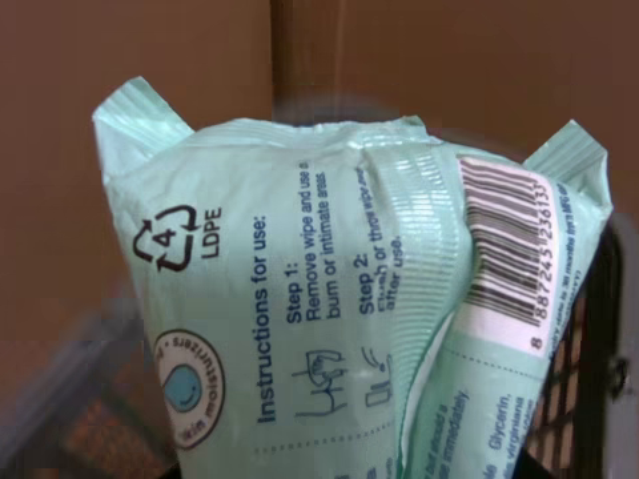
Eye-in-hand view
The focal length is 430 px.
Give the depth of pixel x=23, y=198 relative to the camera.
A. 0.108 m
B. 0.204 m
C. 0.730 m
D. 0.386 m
D.
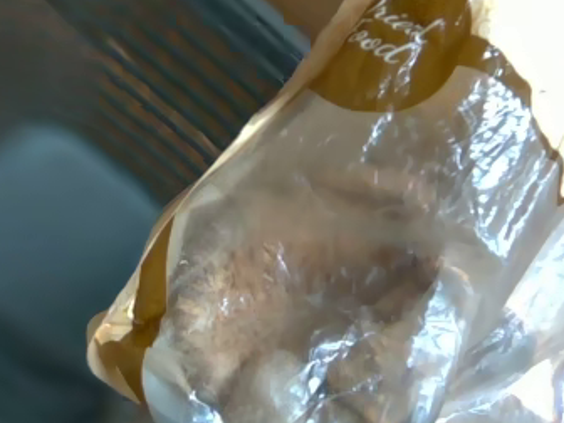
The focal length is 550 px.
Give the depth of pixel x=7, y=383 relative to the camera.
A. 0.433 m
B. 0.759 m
A.
